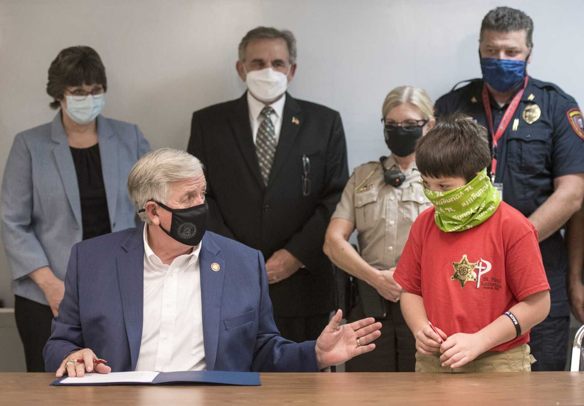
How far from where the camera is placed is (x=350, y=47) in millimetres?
4359

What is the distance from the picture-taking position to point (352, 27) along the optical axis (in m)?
4.35

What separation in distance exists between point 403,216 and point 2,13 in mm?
2897

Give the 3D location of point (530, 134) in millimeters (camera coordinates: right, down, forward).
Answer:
(1249, -357, 3566)

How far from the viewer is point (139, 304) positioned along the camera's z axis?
235cm

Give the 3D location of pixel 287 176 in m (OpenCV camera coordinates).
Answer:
(-0.02, -0.15, 3.85)

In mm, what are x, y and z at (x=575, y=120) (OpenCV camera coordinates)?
(1503, -440, 3607)

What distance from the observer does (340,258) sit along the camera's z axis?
3.38 m

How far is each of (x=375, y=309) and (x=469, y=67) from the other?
1.88m

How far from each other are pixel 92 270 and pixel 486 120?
2.26 meters

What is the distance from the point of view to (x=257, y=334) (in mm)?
2512

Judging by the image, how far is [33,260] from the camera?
3.68 meters

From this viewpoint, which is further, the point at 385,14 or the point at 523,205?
the point at 385,14

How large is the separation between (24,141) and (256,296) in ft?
6.79

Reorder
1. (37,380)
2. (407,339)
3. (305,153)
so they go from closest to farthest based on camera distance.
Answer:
(37,380) < (407,339) < (305,153)

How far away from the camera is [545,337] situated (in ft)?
11.4

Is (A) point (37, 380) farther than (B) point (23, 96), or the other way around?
(B) point (23, 96)

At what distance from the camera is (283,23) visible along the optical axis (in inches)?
172

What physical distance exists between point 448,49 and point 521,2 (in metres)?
0.53

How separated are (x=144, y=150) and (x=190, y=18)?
96cm

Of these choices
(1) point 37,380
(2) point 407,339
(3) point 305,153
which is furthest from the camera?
(3) point 305,153

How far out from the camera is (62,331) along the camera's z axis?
7.77ft

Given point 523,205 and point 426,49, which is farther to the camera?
point 426,49
